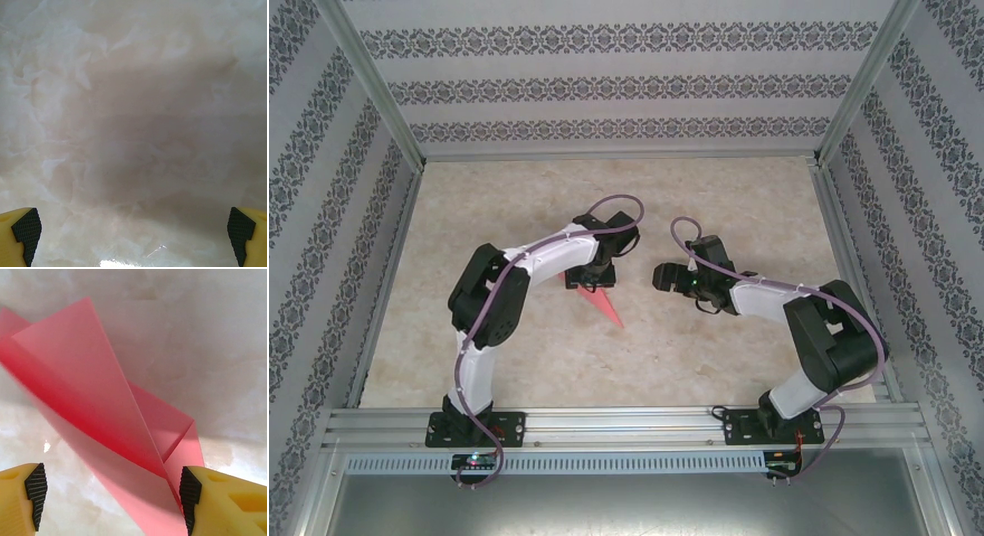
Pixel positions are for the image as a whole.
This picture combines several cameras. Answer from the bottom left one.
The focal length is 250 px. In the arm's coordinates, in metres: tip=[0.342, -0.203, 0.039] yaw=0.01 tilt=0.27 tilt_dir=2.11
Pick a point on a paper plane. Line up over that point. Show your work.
Paper plane: pixel (96, 390)
Going straight down, the gripper lands at: (120, 448)
Error right in the picture ≈ -0.011 m
Error up in the picture ≈ 0.027 m
Picture right, in the arm's axes = (cos(yaw), sin(yaw)) = (cos(0.01), sin(0.01)) = (1.000, 0.010)
Picture up, in the arm's axes = (-sin(yaw), cos(yaw)) = (-0.010, 1.000)
Move = error right × picture right + error up × picture up = -0.011 × (1.000, 0.010) + 0.027 × (-0.010, 1.000) = (-0.011, 0.027) m
New position = tip + move = (0.342, -0.203) + (-0.011, 0.027) = (0.331, -0.176) m
Length of the move = √((-0.011)² + 0.027²) = 0.029 m
Lined up before moving (within 0.02 m)? 0.029 ≥ 0.02, so no
